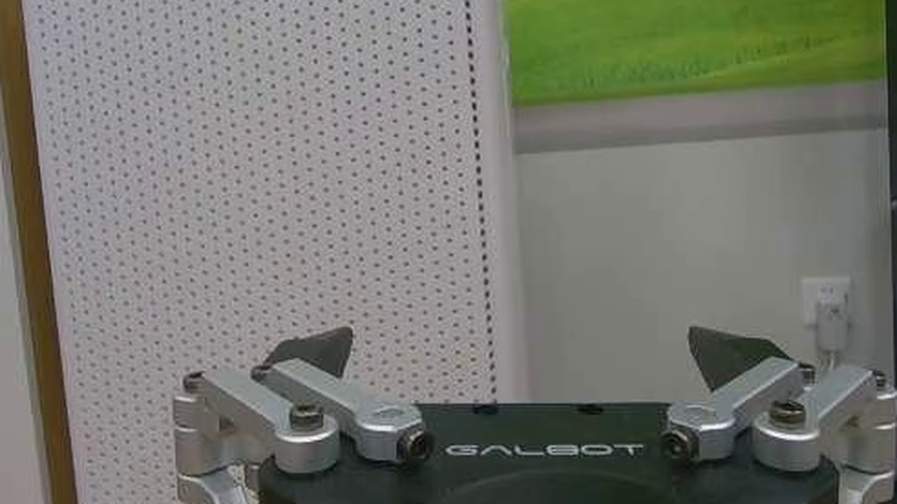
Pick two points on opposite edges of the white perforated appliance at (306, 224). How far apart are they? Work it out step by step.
Actual span ≈ 56.1 cm
Opposite edges: (51, 254), (512, 200)
Span in the image = √((512 − 51)² + (254 − 200)²) = 464 px
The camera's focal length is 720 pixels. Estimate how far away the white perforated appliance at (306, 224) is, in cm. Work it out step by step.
Depth = focal length × actual span ÷ span in the image = 720 × 56.1 ÷ 464 = 87.1 cm
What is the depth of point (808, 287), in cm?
127.9
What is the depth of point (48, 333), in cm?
92.3
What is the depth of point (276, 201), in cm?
82.5
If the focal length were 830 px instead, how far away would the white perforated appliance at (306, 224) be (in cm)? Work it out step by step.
Depth = focal length × actual span ÷ span in the image = 830 × 56.1 ÷ 464 = 100.4 cm
